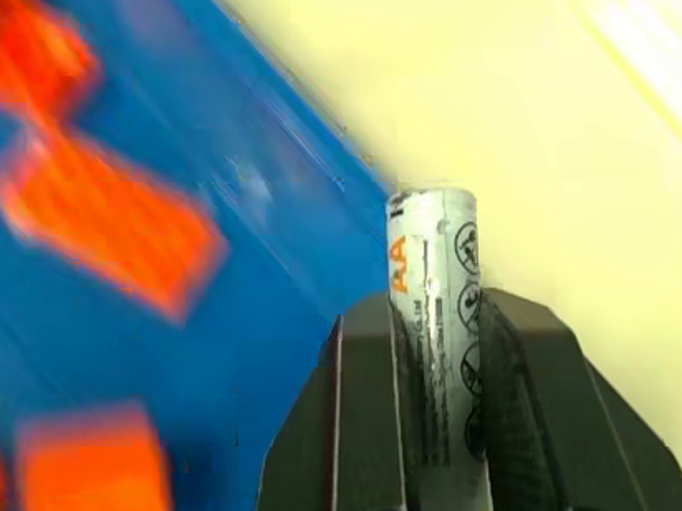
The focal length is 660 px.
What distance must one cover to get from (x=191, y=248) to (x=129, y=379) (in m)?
0.045

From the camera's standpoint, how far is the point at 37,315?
0.191m

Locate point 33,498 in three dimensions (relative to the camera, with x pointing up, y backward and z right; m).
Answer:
(-0.060, -0.157, -0.075)

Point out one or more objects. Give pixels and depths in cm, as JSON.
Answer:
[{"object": "battery", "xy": [441, 296], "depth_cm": 8.7}]

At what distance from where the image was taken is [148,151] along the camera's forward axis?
21.6 centimetres

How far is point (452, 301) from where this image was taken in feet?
0.285

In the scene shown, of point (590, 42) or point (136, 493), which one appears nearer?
point (136, 493)

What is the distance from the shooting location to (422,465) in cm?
8.2

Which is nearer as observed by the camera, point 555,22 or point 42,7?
point 42,7

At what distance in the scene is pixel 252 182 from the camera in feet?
0.727

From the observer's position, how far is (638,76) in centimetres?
31.2

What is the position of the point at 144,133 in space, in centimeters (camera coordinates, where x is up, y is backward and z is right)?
(4.1, -21.7, -6.5)

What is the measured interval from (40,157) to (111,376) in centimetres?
7.3

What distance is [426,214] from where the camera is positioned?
90 millimetres

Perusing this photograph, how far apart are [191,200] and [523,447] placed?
16.7 centimetres

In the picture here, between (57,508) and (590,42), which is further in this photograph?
(590,42)

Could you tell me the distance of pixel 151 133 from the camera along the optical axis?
21.8cm
